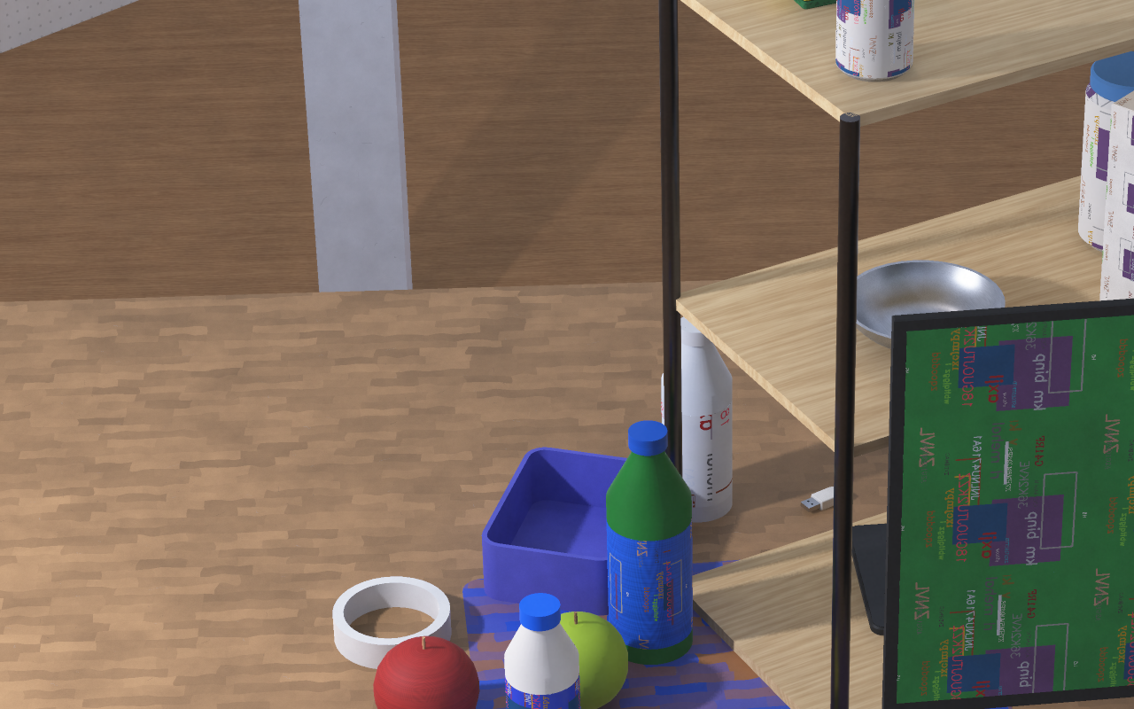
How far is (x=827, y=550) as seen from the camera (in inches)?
114.70

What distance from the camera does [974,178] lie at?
4746 millimetres

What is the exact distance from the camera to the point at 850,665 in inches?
109.42

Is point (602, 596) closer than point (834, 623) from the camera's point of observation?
No

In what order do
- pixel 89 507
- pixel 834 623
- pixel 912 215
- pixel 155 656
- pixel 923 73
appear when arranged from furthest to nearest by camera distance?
pixel 912 215 → pixel 89 507 → pixel 155 656 → pixel 834 623 → pixel 923 73

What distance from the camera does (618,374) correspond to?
317.3 centimetres

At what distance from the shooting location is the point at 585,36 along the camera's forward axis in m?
5.137

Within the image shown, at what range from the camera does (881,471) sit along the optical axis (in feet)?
9.940

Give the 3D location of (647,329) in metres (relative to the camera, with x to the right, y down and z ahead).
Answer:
(0.073, -0.023, 3.238)

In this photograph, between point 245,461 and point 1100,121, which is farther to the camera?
point 245,461

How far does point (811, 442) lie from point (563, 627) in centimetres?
42.6

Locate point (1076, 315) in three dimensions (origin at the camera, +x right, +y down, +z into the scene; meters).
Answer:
(0.344, -0.027, 2.415)

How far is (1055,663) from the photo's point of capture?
2566 millimetres

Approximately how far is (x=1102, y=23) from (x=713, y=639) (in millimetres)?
610

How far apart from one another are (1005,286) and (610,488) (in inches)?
13.38

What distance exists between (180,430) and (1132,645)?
0.934m

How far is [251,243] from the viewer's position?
15.245ft
